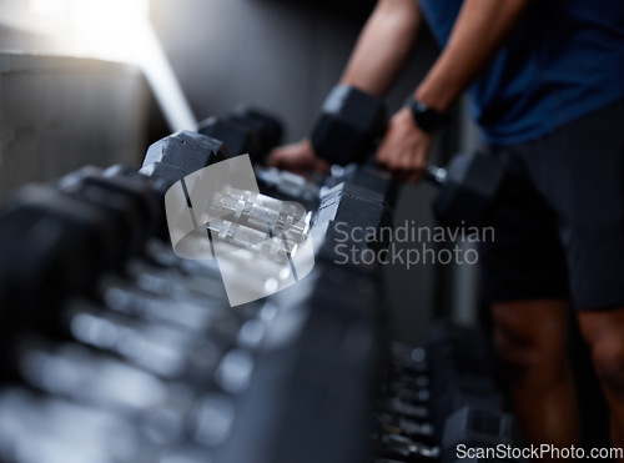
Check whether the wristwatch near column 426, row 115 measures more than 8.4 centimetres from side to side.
no
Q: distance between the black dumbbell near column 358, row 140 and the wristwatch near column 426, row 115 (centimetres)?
That's roughly 12 centimetres.
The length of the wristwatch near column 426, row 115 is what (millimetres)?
74 millimetres.
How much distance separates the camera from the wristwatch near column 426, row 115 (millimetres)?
Roughly 1697 millimetres from the viewpoint.
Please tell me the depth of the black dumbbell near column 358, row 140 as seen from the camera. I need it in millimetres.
I'd say 1696 millimetres.
